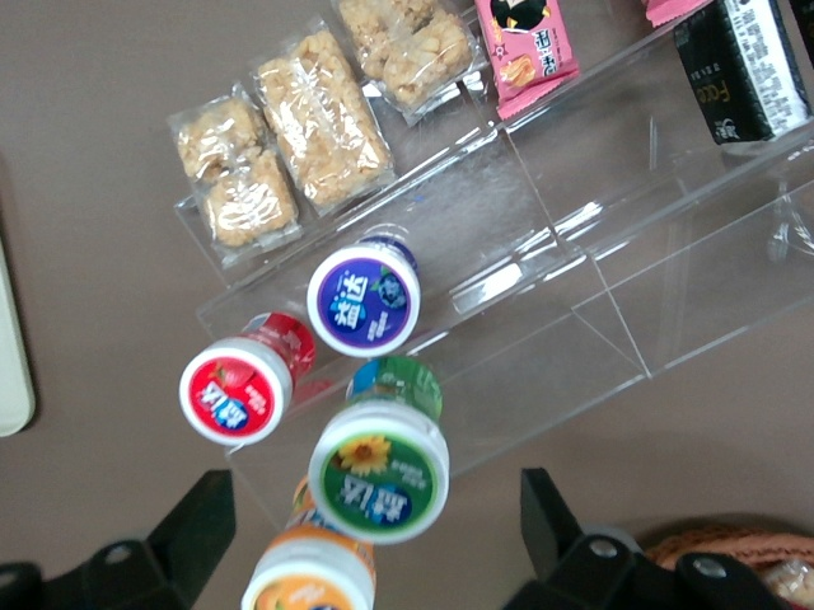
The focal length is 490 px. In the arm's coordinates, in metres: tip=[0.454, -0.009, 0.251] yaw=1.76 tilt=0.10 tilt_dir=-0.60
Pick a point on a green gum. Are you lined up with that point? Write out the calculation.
Green gum: pixel (379, 472)
Where the gripper would land: (393, 429)
Error right in the picture ~ -0.005 m
Error up in the picture ~ -0.017 m
Picture right, in the arm's axes = (cos(yaw), sin(yaw)) = (cos(1.76), sin(1.76)) = (-0.188, 0.982)
Picture up, in the arm's axes = (-sin(yaw), cos(yaw)) = (-0.982, -0.188)
Move = error right * picture right + error up * picture up = -0.005 * (-0.188, 0.982) + (-0.017) * (-0.982, -0.188) = (0.018, -0.002) m
Goal = tip + move = (0.454, -0.009) + (0.018, -0.002) = (0.472, -0.011) m
Length of the move = sqrt(0.018**2 + (-0.002)**2) = 0.018 m
Lined up (within 0.02 m)? 0.018 < 0.02, so yes
